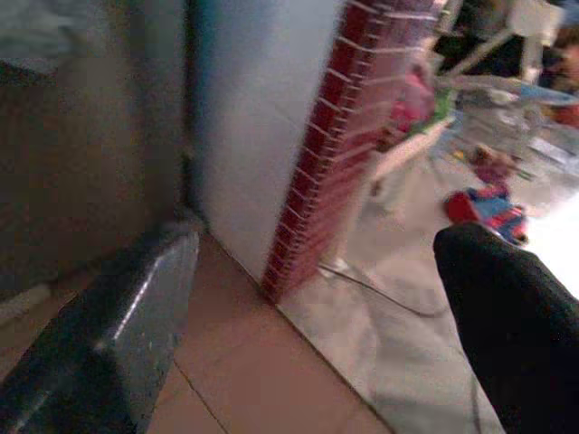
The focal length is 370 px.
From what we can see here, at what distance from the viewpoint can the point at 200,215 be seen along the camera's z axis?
1.028 m

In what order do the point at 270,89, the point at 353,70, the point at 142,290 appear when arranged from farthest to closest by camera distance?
the point at 270,89, the point at 353,70, the point at 142,290

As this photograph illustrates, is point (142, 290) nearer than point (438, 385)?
Yes

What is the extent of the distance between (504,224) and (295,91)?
109.6 centimetres

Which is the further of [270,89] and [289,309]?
[289,309]

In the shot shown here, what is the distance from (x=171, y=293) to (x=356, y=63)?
52.1 centimetres

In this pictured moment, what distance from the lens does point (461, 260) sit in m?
0.087

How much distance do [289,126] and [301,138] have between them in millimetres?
36

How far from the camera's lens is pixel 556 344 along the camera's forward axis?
0.202 ft

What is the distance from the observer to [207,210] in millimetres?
993

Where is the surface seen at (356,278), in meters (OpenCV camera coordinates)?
(0.188, 0.185, 1.049)

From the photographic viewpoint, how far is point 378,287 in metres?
1.049

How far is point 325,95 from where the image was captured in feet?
1.927

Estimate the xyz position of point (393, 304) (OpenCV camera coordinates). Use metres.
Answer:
(0.283, 0.253, 1.024)

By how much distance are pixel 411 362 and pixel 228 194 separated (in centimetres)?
61.1

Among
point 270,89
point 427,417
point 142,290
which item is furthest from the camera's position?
point 427,417

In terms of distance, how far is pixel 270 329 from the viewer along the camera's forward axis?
882 millimetres

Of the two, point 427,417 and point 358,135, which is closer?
point 358,135

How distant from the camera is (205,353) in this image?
81.1 cm

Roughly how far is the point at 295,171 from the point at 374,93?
20.3 centimetres

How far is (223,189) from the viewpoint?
91.1 cm

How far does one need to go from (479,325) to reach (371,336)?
36.09 inches

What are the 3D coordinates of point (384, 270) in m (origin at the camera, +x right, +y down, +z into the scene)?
(0.280, 0.173, 1.102)
